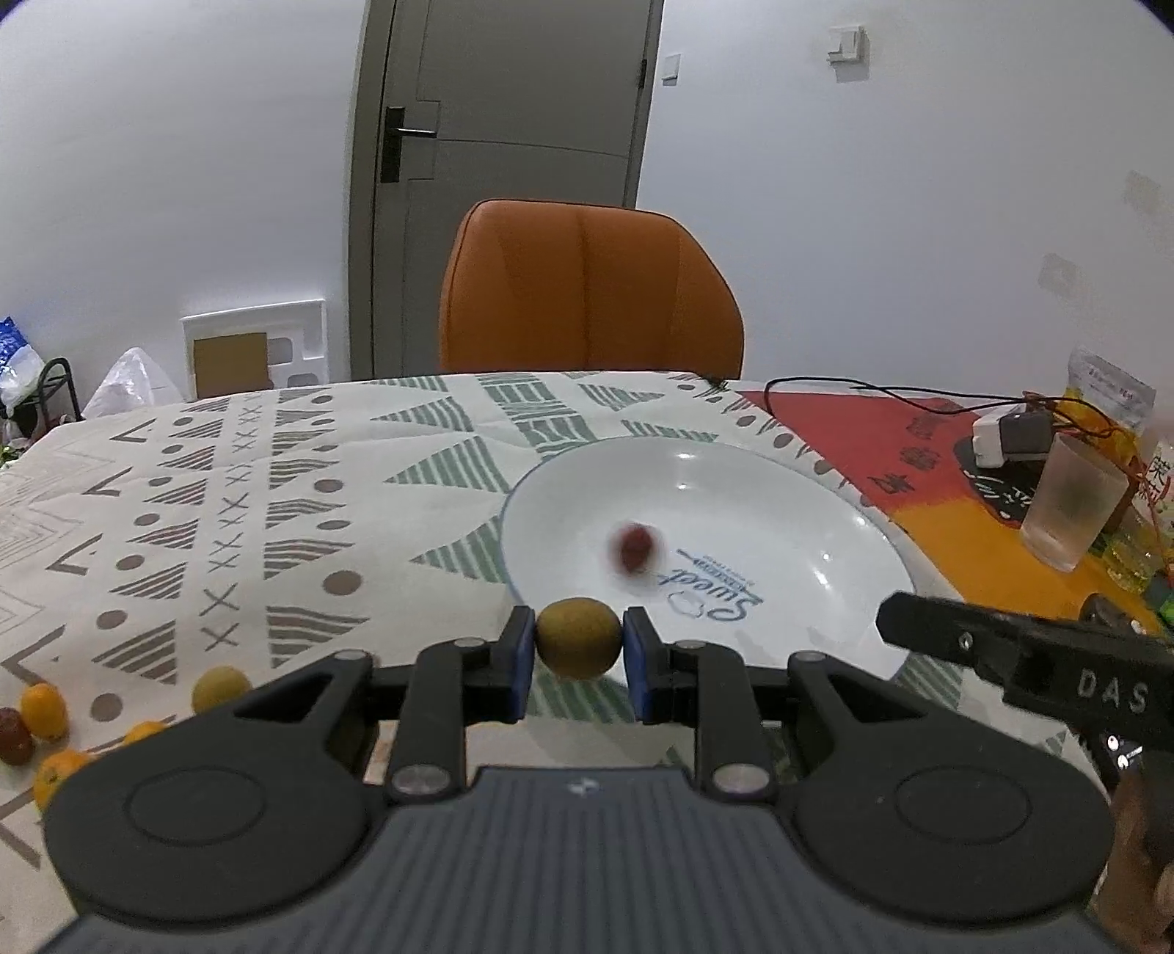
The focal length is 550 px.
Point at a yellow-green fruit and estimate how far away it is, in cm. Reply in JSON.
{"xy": [580, 641], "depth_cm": 13.1}
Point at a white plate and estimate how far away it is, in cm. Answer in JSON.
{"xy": [768, 568], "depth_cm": 28.8}
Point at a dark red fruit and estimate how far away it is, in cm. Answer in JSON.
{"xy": [633, 544], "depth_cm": 28.4}
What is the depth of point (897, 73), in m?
0.648
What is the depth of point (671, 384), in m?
0.525
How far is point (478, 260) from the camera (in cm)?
63.1
